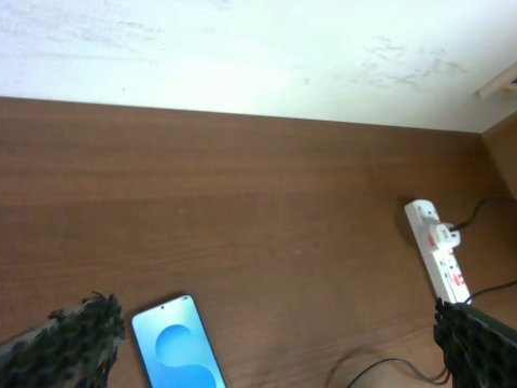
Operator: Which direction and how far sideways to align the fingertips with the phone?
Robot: Left: 4.6in.
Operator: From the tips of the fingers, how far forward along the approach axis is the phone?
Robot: Approximately 7.7in.
